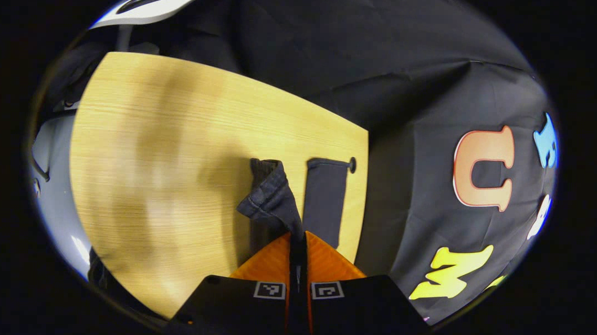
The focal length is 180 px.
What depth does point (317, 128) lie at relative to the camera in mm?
382

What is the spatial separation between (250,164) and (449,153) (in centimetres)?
55.8

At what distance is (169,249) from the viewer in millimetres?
161

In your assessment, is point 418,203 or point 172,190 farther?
point 418,203

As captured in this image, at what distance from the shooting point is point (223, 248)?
22.5 centimetres

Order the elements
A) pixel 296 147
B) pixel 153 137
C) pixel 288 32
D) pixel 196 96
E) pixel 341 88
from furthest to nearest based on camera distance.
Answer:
pixel 341 88, pixel 288 32, pixel 296 147, pixel 196 96, pixel 153 137

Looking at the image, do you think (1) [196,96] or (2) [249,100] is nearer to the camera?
(1) [196,96]

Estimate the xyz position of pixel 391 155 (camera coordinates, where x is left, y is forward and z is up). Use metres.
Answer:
(-0.318, 0.544, 0.046)

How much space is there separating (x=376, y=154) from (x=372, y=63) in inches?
14.67

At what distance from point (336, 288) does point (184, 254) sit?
0.722 feet

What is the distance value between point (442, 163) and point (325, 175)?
15.18 inches

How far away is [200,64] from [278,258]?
10.58 inches

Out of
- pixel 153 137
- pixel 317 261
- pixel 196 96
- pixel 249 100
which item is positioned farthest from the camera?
pixel 249 100

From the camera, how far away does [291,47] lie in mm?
499

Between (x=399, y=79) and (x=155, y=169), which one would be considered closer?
(x=155, y=169)

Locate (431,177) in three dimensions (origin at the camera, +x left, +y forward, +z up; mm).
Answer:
(-418, 441, -40)

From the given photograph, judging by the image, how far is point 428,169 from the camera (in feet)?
1.474

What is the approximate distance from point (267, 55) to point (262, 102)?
0.475 m

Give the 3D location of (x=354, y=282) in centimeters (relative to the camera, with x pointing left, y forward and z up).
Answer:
(-2.6, 6.6, -6.3)

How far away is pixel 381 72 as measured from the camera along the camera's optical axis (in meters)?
0.487

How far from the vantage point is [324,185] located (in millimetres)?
402

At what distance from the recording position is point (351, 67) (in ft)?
1.677

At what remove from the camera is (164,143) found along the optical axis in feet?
0.536
